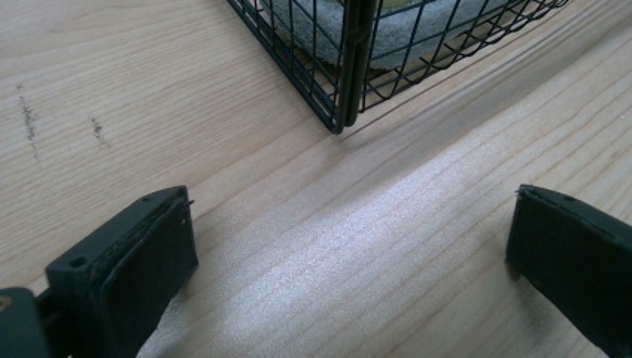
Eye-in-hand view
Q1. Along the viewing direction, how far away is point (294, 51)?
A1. 13.0 cm

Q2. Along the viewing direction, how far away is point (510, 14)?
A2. 14.0 cm

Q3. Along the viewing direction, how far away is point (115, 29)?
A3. 14.2 cm

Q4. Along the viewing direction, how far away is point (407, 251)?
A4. 9.7 cm

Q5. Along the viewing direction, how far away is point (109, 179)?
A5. 10.8 cm

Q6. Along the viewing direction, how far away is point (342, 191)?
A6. 10.6 cm

